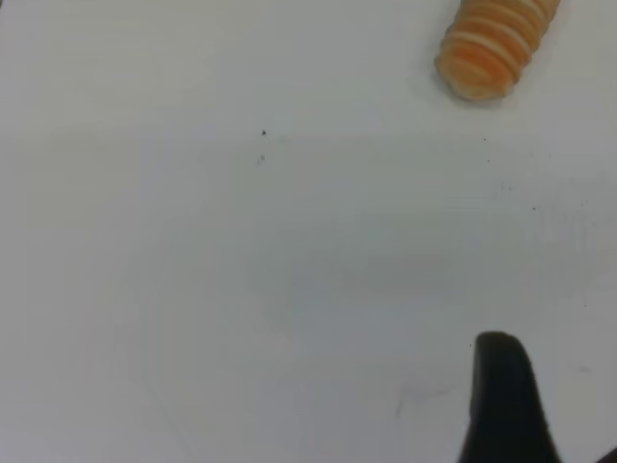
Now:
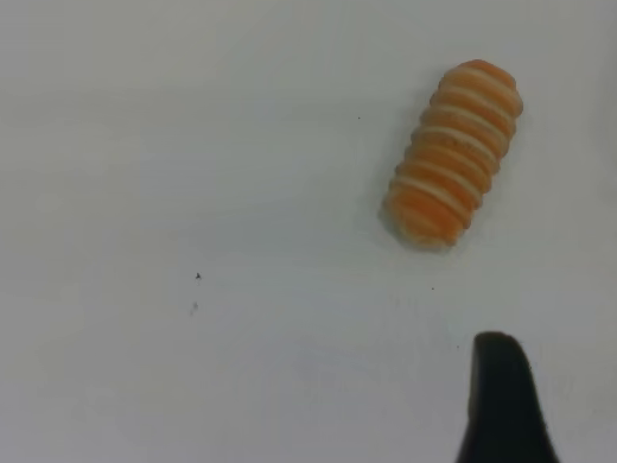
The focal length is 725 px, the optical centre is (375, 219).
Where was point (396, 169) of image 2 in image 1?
[447, 29]
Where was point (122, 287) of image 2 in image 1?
[195, 141]
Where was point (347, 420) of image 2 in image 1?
[405, 252]
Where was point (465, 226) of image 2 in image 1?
[515, 79]
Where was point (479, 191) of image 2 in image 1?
[529, 46]
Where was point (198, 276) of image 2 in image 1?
[264, 132]
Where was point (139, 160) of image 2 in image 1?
[207, 34]
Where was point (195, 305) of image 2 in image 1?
[261, 156]
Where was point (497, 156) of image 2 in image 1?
[546, 14]
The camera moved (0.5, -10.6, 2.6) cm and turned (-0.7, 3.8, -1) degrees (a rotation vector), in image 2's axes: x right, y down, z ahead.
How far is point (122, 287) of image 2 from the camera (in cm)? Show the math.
Same point in image 1: (195, 141)
Lens distortion: small
With the camera's turn undone = (195, 141) rotated by (0.7, -3.8, 1) degrees = (144, 127)
Disparity in y = 127 − 287 = -160 px
Pixels from centre = 127 − 219 = -92 px
Depth = (focal length × move down − pixels from centre × move ahead) ÷ disparity = (725 × (-10.6) − (-92) × 2.6) ÷ (-160) = (-7685 − (-239.2)) ÷ (-160) = -7445.8 ÷ (-160) = 46.5 cm
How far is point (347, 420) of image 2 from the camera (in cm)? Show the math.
Same point in image 1: (405, 252)
Lens distortion: small
With the camera's turn undone = (405, 252) rotated by (0.7, -3.8, 1) degrees = (356, 243)
Disparity in y = 243 − 420 = -177 px
Pixels from centre = 243 − 219 = 24 px
Depth = (focal length × move down − pixels from centre × move ahead) ÷ disparity = (725 × (-10.6) − 24 × 2.6) ÷ (-177) = (-7685 − 62.4) ÷ (-177) = -7747.4 ÷ (-177) = 43.8 cm
